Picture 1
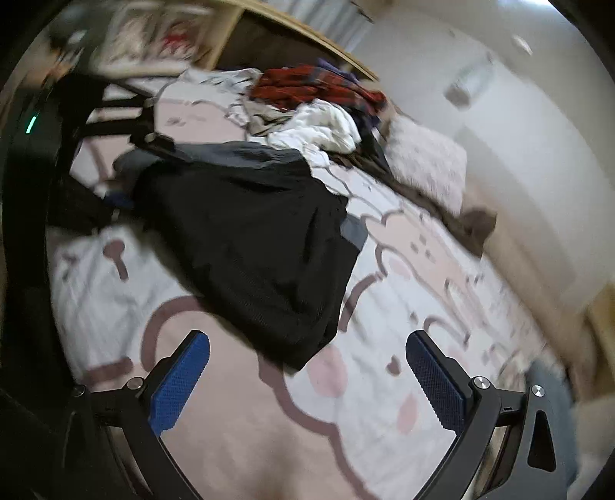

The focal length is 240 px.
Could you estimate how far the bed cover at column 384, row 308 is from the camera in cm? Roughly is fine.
27cm
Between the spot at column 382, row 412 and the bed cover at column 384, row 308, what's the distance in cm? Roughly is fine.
13cm
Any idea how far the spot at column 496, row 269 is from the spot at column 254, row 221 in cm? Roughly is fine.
105cm
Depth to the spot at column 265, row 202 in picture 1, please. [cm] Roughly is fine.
25cm
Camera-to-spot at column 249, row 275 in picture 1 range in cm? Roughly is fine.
19cm
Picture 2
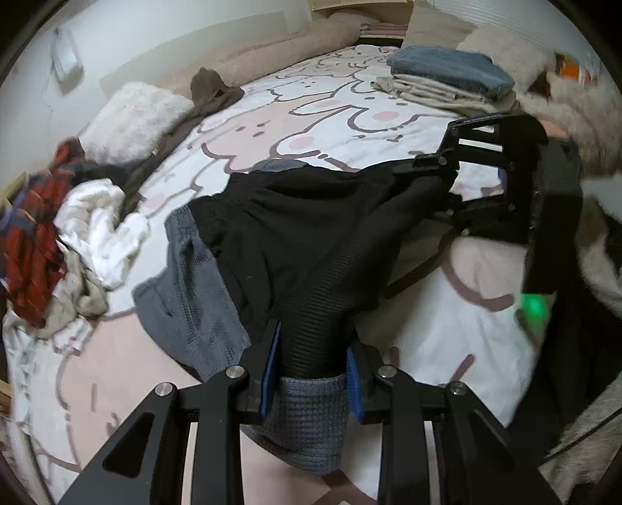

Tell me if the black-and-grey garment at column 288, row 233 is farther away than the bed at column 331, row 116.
no
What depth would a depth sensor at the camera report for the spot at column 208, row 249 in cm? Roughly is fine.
18cm
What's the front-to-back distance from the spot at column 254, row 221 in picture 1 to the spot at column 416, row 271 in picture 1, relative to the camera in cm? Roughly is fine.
16cm
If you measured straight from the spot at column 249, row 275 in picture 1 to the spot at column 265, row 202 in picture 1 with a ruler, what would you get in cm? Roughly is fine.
9cm
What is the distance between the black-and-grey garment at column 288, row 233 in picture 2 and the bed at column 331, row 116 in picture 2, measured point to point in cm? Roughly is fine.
34cm
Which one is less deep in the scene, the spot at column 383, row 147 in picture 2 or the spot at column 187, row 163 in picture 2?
the spot at column 383, row 147 in picture 2
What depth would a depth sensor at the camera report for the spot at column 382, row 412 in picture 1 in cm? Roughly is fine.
17cm
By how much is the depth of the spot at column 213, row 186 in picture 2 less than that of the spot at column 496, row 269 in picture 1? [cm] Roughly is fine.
47cm
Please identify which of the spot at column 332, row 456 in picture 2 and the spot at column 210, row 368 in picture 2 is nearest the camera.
the spot at column 332, row 456 in picture 2
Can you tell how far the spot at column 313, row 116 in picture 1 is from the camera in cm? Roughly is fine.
49cm
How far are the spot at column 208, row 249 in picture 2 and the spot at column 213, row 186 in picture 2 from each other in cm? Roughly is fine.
20cm
